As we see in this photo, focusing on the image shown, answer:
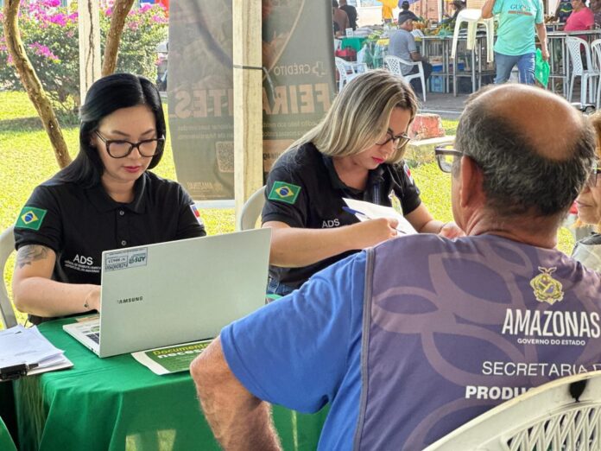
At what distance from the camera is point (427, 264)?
1.11 meters

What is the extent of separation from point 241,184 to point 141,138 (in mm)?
1354

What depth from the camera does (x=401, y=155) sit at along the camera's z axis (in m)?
2.77

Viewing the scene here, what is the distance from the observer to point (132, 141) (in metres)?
2.32

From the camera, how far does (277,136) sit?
150 inches

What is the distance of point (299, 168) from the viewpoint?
8.47 ft

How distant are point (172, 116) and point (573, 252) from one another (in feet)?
7.68

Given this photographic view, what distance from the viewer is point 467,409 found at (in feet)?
3.55

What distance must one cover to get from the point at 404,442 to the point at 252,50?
273cm

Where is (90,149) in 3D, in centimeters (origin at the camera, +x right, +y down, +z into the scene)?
(-60, -22, 237)

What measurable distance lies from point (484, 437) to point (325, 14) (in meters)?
2.90

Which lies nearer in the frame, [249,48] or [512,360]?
[512,360]

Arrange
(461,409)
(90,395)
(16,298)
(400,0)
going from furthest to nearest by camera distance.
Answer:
(400,0), (16,298), (90,395), (461,409)

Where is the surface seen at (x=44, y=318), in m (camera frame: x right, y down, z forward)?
(-0.70, 0.26, 2.27)

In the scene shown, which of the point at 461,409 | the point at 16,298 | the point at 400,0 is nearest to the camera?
the point at 461,409

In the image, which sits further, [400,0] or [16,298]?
[400,0]

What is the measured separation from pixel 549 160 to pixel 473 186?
4.4 inches

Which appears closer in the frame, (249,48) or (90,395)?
(90,395)

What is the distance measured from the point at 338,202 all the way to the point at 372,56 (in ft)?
13.2

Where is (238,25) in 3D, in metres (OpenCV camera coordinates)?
(-0.27, -0.86, 3.57)

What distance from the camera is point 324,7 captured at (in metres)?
3.65

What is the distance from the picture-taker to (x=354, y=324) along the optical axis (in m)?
1.11

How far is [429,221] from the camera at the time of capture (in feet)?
9.47
